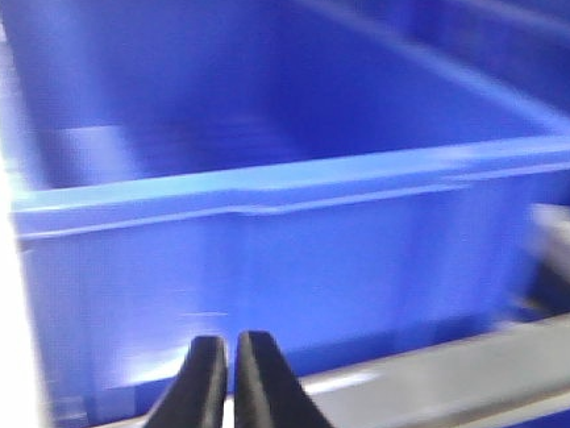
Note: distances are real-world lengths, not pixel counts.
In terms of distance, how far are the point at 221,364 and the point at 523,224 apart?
370 mm

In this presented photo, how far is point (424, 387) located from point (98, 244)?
248 millimetres

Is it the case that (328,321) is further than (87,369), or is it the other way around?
(328,321)

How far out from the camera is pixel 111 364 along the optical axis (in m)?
0.358

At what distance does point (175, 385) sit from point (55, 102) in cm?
67.0

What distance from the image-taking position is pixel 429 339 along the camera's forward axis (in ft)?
1.535

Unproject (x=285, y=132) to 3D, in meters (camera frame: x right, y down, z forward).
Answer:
(0.000, -0.097, 0.772)

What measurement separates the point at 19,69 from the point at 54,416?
433mm

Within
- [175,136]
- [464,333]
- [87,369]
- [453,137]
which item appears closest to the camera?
[87,369]

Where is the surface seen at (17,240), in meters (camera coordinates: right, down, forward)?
(-0.122, 0.012, 0.290)

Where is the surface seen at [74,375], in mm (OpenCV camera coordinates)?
(-118, 91, 357)

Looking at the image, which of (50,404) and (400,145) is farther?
(400,145)

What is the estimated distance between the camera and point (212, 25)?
74.2 cm

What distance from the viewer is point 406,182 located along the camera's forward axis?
0.357 metres

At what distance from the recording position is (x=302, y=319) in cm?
40.1

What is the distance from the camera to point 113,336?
348 mm

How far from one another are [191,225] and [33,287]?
0.275ft

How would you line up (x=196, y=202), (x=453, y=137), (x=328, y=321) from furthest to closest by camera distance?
(x=453, y=137) → (x=328, y=321) → (x=196, y=202)

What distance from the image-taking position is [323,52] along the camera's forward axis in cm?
67.6

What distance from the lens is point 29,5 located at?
2.117ft

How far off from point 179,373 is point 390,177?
0.267 meters

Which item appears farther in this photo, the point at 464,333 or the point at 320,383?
the point at 464,333

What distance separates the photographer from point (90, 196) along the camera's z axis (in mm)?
297
